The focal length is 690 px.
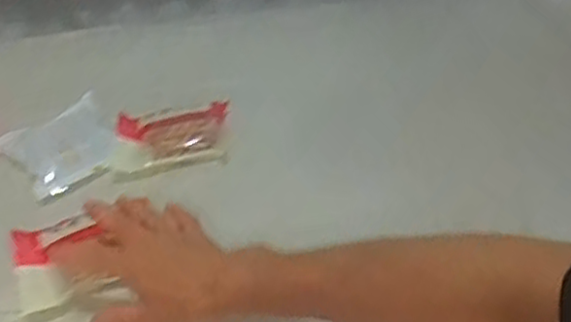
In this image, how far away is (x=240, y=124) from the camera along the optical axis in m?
1.397

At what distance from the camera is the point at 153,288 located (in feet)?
1.555

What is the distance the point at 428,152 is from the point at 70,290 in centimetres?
106.5

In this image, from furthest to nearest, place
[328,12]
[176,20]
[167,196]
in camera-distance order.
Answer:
[176,20], [328,12], [167,196]

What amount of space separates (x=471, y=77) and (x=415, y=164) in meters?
0.301

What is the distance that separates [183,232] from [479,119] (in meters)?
0.924

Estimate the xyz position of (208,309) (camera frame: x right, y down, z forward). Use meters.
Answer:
(-0.051, 0.098, 0.456)

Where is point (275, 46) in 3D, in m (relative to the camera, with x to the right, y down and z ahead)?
(-0.020, -0.232, 1.408)

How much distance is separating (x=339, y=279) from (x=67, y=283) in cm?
26.9

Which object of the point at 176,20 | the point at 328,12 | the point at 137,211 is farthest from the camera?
the point at 176,20

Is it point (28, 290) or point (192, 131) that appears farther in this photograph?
point (192, 131)

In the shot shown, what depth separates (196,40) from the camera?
1.471 metres

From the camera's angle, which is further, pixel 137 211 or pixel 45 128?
pixel 45 128

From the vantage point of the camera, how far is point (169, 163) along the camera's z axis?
690mm

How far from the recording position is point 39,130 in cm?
73.9

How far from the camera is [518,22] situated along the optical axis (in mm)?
1035

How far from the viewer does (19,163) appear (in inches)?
28.80

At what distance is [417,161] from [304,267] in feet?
3.754

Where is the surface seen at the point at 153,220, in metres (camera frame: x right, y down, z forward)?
(-0.103, 0.047, 0.546)

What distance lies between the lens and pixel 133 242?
1.698ft

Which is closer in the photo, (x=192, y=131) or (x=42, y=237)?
(x=42, y=237)

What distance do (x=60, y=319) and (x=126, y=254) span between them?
0.093 metres

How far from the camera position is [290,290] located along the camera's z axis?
42.1cm
